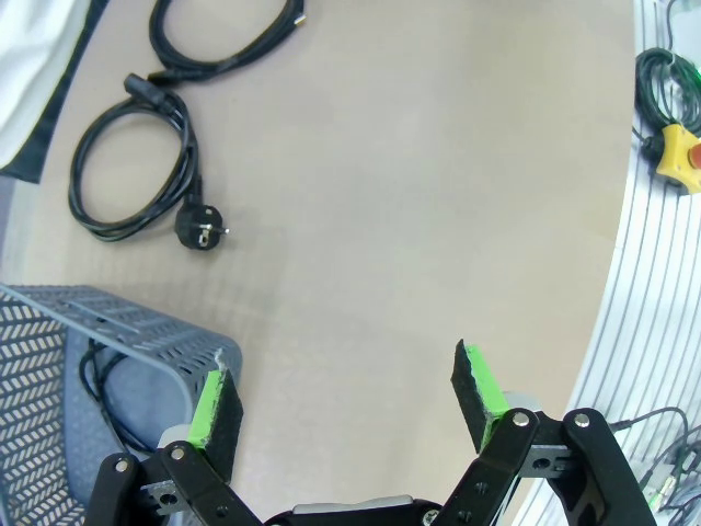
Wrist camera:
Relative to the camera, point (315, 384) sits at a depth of 334 millimeters.
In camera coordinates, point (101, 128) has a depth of 334 millimeters.
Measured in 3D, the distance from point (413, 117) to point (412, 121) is 3 millimeters.
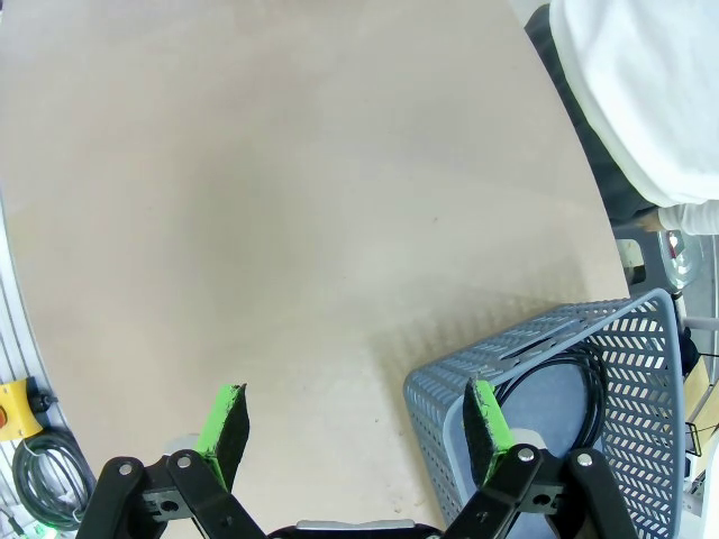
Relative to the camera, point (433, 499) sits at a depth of 352 millimeters.
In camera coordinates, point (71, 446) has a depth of 397 millimeters.
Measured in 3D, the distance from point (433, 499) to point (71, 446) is 447 millimeters.
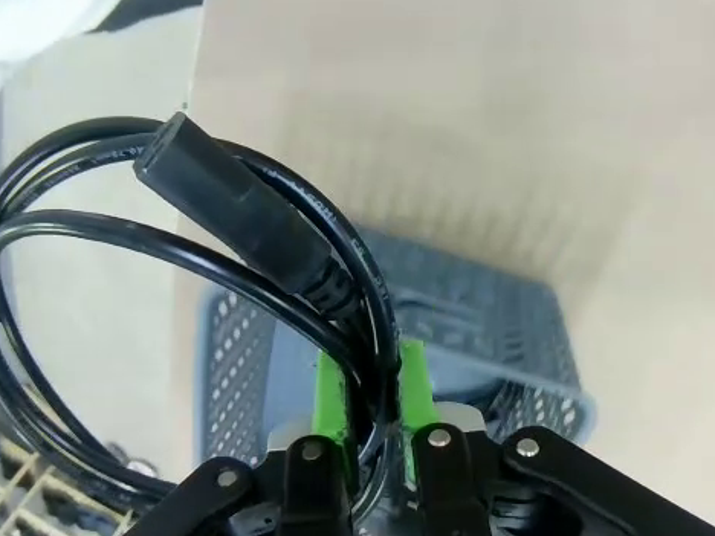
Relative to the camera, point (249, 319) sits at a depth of 381 millimeters.
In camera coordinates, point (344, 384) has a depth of 133 millimeters.
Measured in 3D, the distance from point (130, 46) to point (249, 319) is 1261 millimeters.
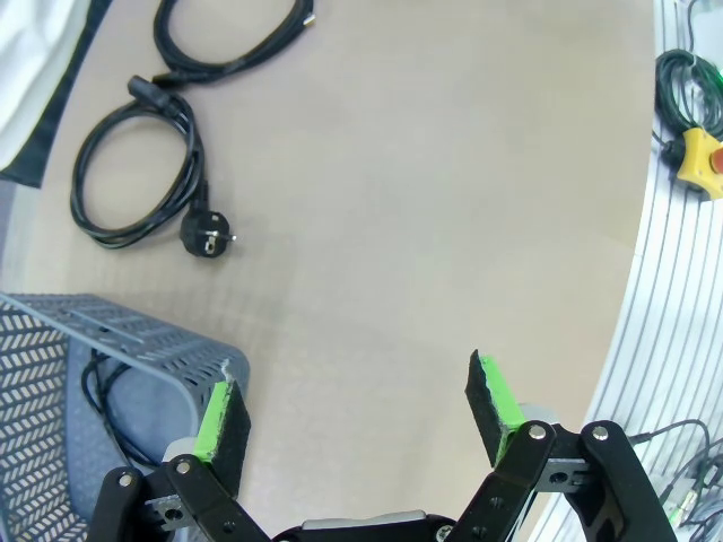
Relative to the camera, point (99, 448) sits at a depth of 346 millimeters.
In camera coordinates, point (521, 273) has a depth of 321 millimeters.
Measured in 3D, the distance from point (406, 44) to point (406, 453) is 357 millimeters.
